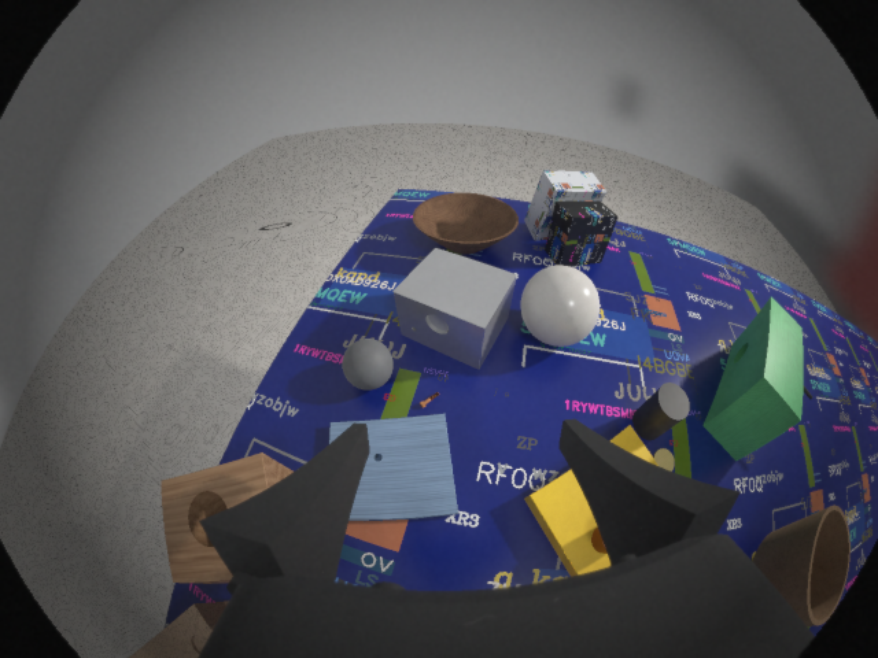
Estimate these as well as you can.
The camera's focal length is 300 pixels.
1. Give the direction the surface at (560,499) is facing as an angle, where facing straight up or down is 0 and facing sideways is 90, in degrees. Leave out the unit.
0
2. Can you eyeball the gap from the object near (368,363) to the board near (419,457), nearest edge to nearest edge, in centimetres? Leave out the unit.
2.4
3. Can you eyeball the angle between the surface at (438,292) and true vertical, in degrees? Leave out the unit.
90
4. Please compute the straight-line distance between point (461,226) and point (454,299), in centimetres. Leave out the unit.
18.5
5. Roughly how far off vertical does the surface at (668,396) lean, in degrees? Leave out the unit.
90
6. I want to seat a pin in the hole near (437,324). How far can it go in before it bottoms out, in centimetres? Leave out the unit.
0.4
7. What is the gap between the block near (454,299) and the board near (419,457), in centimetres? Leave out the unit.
5.0
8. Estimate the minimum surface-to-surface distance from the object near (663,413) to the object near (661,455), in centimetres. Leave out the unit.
1.0
